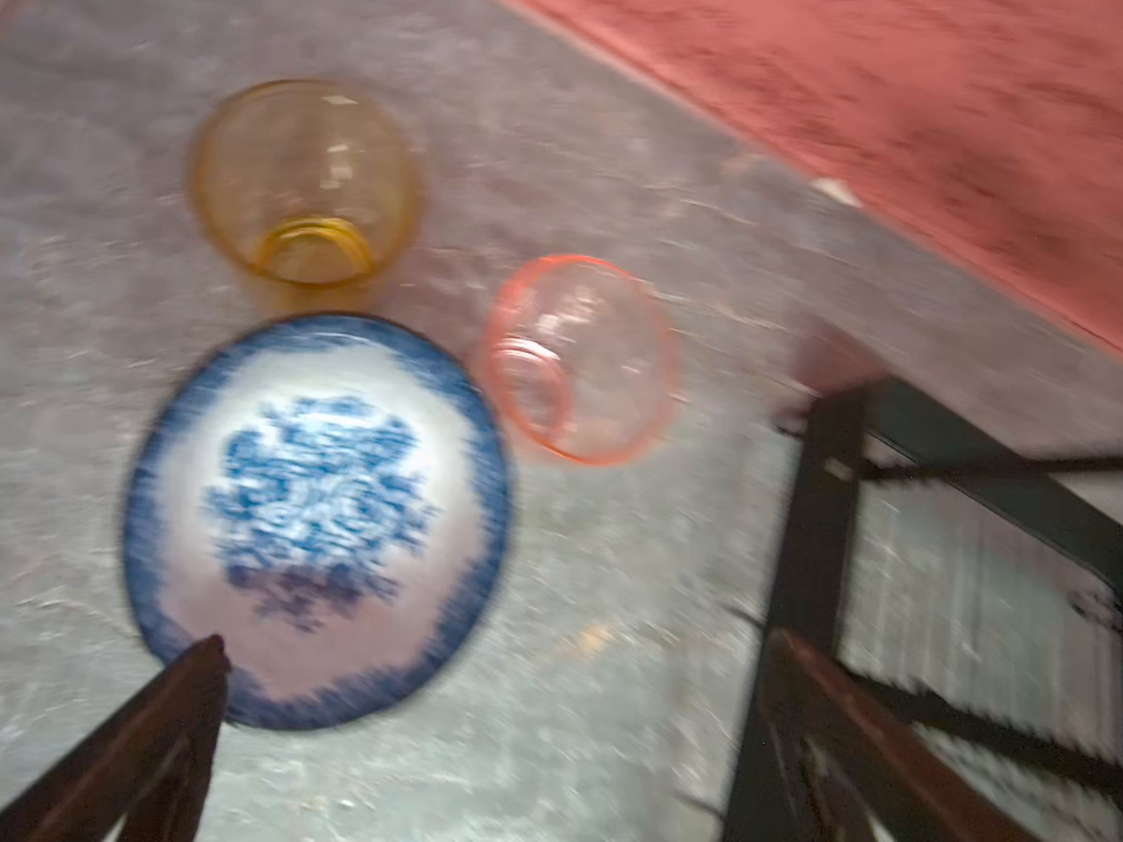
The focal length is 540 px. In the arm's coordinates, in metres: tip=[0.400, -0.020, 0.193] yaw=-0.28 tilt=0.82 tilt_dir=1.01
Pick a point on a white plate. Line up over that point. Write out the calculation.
White plate: pixel (320, 495)
Going straight down, the gripper lands at: (399, 608)
Gap right in the picture: about -0.029 m
Gap up in the picture: about 0.037 m
Picture right, in the arm's axes = (cos(yaw), sin(yaw)) = (cos(-0.28), sin(-0.28)) = (0.961, -0.276)
Picture up, in the arm's axes = (-sin(yaw), cos(yaw)) = (0.276, 0.961)
Move = gap right * picture right + gap up * picture up = -0.029 * (0.961, -0.276) + 0.037 * (0.276, 0.961) = (-0.018, 0.044) m
New position = tip + move = (0.400, -0.020) + (-0.018, 0.044) = (0.382, 0.024) m
Distance to move = sqrt((-0.018)^2 + 0.044^2) = 0.048 m
Lined up before the move (within 0.02 m)? 0.048 >= 0.02, so no
